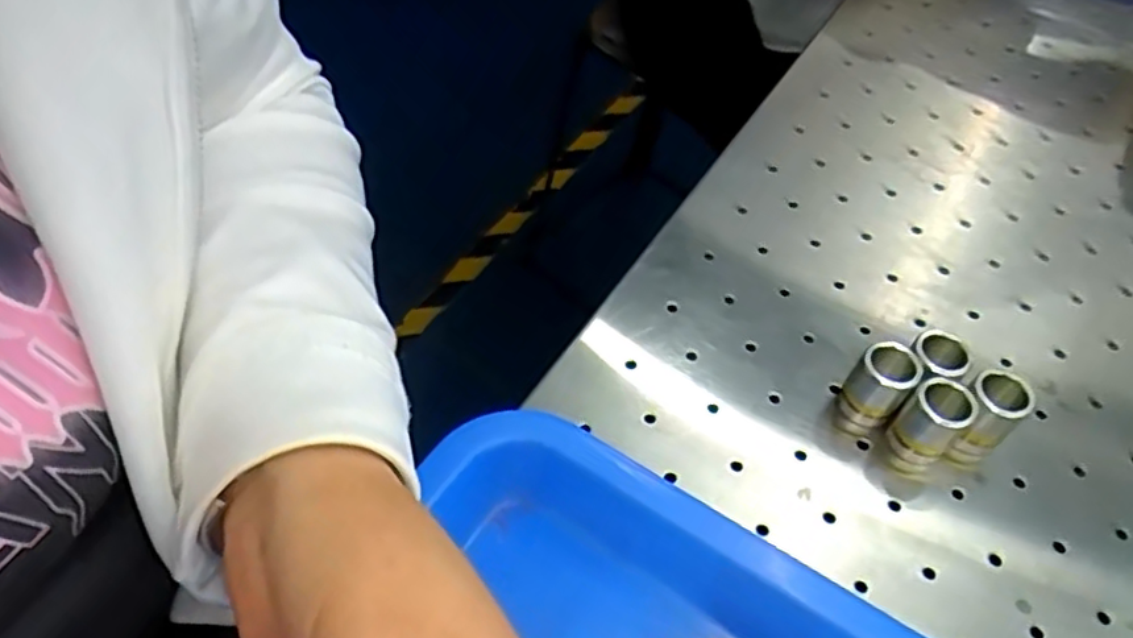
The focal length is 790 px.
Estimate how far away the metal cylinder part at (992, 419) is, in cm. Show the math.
Opposite edges: (1008, 371), (970, 466)
Actual span ≈ 4.1 cm
Apparent span = sqrt((1008 - 970)^2 + (466 - 371)^2) = 102 px
Distance from the camera = focal length * actual span / apparent span = 790 * 4.1 / 102 = 31.8 cm
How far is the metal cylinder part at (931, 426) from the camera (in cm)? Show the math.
Opposite edges: (965, 387), (892, 467)
Actual span ≈ 4.3 cm
Apparent span = sqrt((965 - 892)^2 + (467 - 387)^2) = 108 px
Distance from the camera = focal length * actual span / apparent span = 790 * 4.3 / 108 = 31.5 cm
